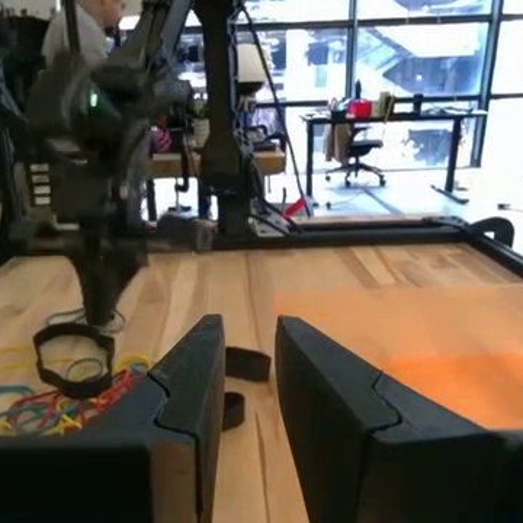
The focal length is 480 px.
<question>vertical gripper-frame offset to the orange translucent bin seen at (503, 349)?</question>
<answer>down 7.0 in</answer>
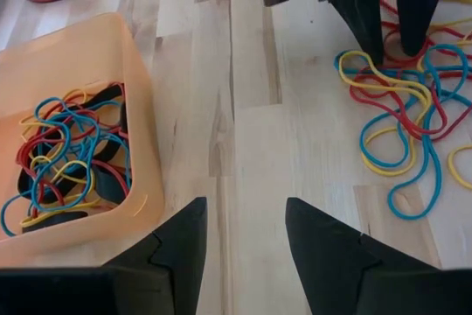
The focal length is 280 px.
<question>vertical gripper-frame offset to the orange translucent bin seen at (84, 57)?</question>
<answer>up 2.2 in</answer>
